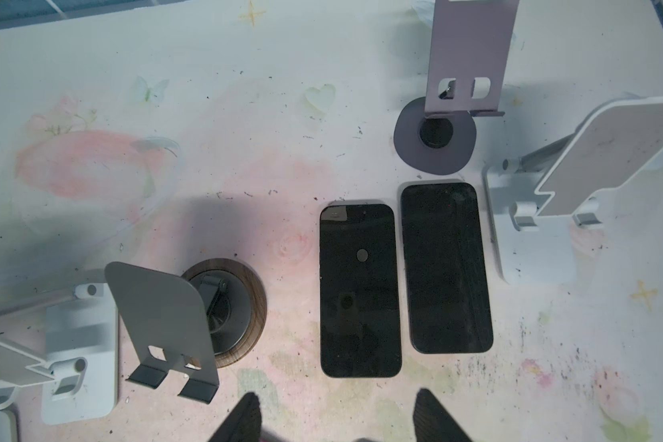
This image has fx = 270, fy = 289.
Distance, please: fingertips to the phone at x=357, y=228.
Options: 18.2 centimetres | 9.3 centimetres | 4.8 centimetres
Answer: 18.2 centimetres
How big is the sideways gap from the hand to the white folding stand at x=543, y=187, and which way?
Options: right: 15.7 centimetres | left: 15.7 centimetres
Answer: right: 15.7 centimetres
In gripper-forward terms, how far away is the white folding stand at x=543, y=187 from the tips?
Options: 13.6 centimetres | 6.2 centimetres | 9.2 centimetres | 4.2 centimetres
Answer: 13.6 centimetres
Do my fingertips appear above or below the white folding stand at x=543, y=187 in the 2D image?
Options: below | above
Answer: below
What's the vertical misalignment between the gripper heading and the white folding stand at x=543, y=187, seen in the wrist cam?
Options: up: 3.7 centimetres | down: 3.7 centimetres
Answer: up: 3.7 centimetres
